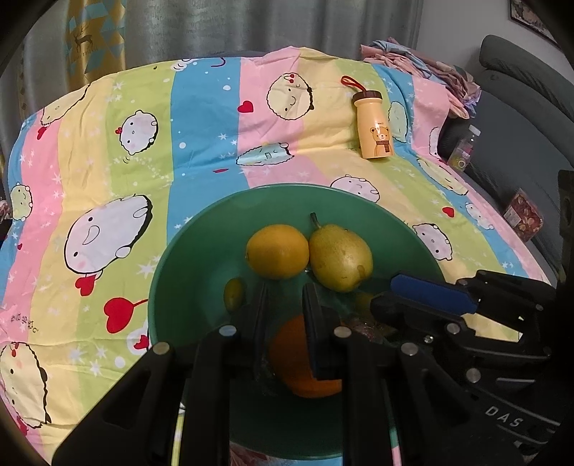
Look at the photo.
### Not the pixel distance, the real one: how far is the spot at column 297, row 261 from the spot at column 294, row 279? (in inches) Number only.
1.2

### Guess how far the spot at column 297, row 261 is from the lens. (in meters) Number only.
0.194

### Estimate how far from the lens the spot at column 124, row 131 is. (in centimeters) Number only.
26.8

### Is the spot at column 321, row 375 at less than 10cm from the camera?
Yep.

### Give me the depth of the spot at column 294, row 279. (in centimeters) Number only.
21.6

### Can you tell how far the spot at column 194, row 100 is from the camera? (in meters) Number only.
0.296

